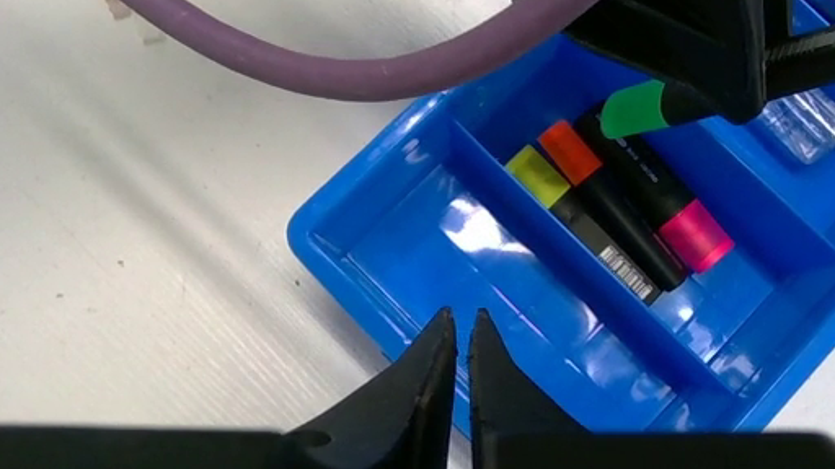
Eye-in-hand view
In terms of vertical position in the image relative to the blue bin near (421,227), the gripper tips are further down.
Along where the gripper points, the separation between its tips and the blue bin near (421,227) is 5.8 in.
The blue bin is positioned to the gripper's left.
